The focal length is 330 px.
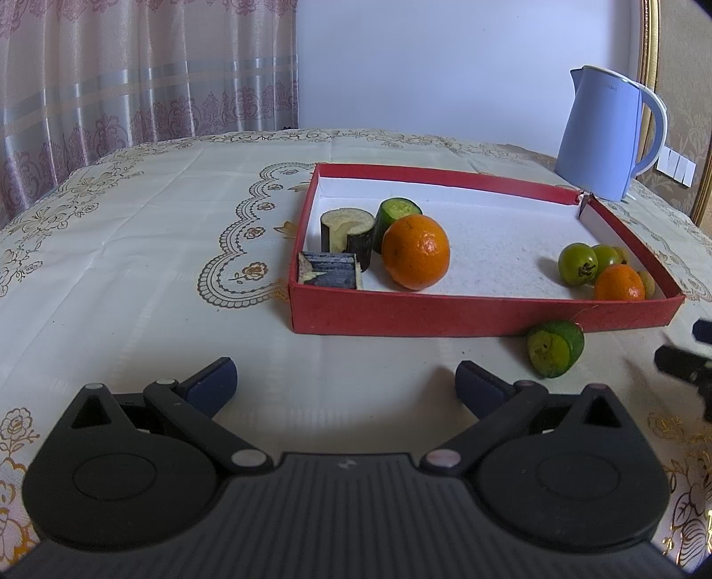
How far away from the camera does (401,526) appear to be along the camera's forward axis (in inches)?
1.68

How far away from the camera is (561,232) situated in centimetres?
29.4

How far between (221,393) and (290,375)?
40 millimetres

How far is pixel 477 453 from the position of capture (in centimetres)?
6.1

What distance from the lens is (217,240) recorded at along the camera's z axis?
25.1 centimetres

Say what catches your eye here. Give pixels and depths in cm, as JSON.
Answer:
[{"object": "red box", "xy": [480, 314], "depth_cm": 16.3}]

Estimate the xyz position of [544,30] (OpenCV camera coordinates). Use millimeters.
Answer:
(635, -812, 693)

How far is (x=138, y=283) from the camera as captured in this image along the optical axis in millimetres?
202

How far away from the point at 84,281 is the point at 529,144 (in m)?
1.236

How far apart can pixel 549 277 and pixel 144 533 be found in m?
0.278

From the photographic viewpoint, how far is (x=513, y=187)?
1.016 feet

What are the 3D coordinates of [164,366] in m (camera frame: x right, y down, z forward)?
(-0.096, 0.044, 0.151)

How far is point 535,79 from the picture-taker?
817 mm

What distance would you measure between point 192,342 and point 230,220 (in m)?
0.145

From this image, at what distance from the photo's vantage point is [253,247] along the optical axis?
0.245m

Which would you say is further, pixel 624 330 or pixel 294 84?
pixel 294 84

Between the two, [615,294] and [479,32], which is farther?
[479,32]

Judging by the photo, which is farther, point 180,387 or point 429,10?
point 429,10
